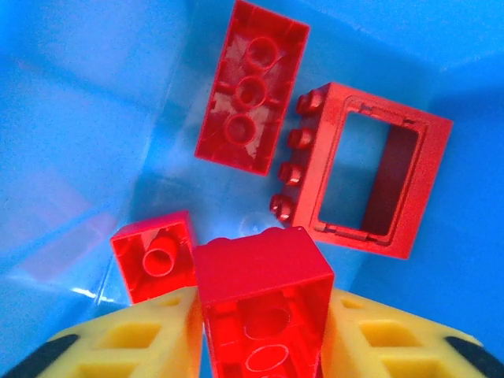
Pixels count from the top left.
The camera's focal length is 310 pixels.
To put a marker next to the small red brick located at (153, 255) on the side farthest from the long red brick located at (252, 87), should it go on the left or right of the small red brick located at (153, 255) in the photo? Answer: Left
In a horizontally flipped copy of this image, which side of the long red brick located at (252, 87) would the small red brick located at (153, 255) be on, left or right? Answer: Right
